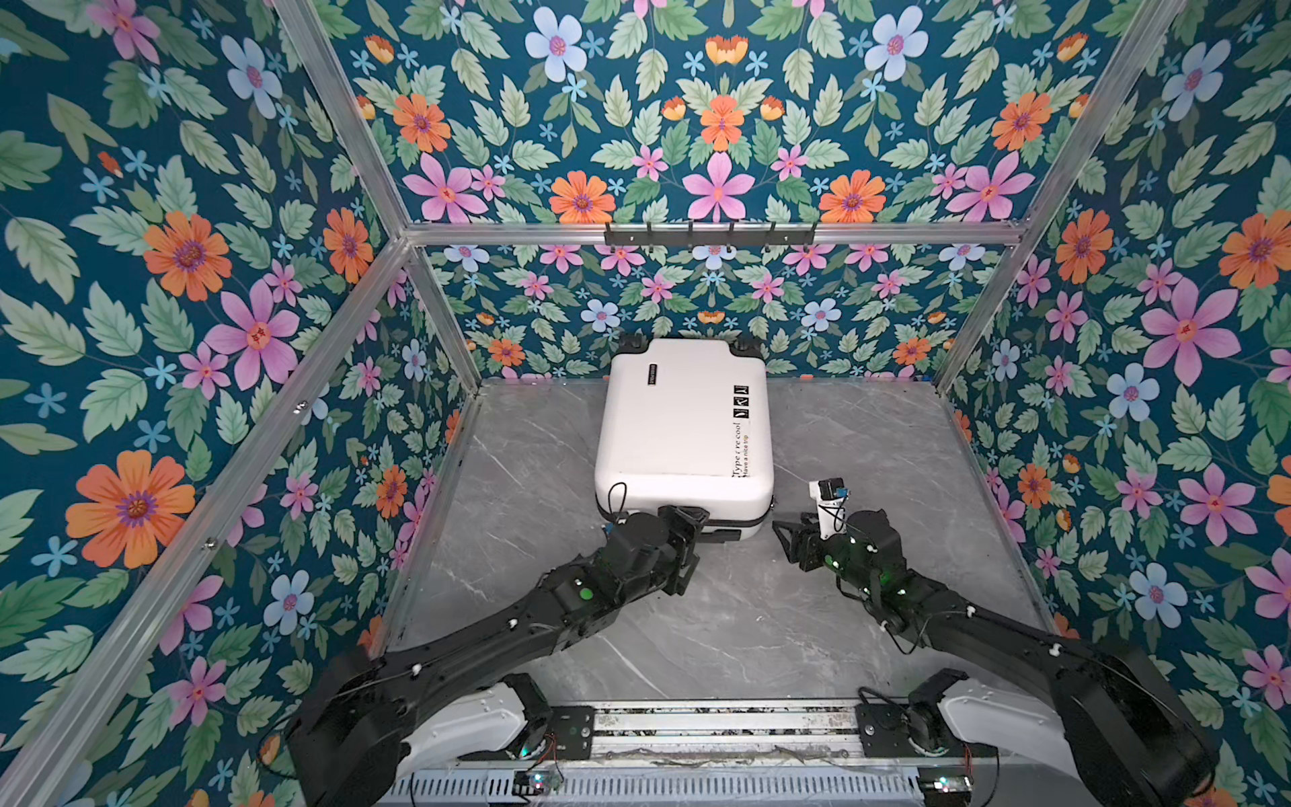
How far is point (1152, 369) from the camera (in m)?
0.72
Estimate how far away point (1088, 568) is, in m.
0.84
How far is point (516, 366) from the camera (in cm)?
123.5
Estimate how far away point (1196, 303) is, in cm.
65.3
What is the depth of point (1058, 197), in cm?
87.6
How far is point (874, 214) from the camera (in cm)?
93.5
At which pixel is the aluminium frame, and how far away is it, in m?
(220, 492), 0.574 m
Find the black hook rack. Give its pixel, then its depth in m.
(648, 237), 0.933 m
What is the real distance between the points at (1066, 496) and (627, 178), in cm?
96.8
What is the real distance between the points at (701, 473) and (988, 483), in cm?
70.5
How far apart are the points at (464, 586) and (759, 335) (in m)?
0.81
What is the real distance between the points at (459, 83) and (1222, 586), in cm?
127.6
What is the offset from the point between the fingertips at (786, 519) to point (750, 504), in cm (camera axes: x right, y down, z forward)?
-6.9, -3.3, -4.0
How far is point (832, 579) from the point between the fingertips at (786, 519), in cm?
15.8
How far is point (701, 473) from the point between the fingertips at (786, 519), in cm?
18.2
